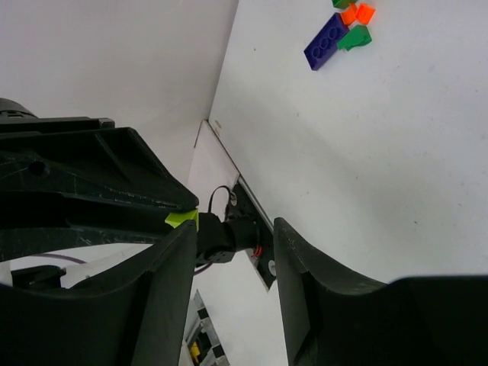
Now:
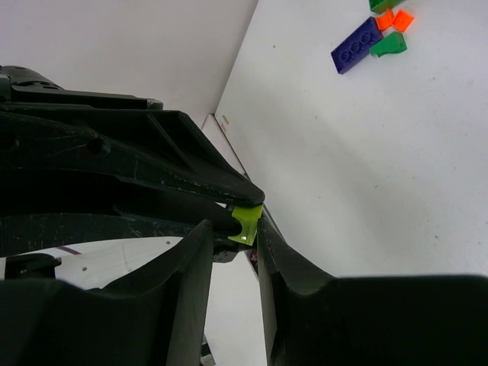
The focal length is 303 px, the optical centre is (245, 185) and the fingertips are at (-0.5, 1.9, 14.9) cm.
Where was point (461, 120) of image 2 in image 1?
[426, 105]
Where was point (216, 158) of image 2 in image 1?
[158, 168]
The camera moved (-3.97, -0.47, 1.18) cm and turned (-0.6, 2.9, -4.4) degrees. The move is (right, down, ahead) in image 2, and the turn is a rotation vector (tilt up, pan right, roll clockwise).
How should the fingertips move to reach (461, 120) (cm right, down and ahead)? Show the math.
Match in image 1: (426, 105)
Lens distortion: small
Without the rotation = (426, 105) rotated by (0.6, -2.9, 4.4) degrees = (412, 117)
Shift in x = 412 - 461 = -49 px
Pixels from centre = 412 - 245 = 167 px
Depth = (focal length * move right - pixels from centre * move ahead) / shift = (303 * (-3.97) - 167 * 1.18) / (-49) = (-1202.91 - 197.06) / (-49) = -1399.97 / (-49) = 28.6 cm
Right of the camera: about 20.8 cm
Down from the camera: about -6.2 cm
Offset = (right, down, depth) - fingertips = (20.8, -6.2, 28.6) - (-0.5, 1.9, 14.9) = (21.3, -8.1, 13.7) cm
If I closed now, would that point be between the fingertips? no
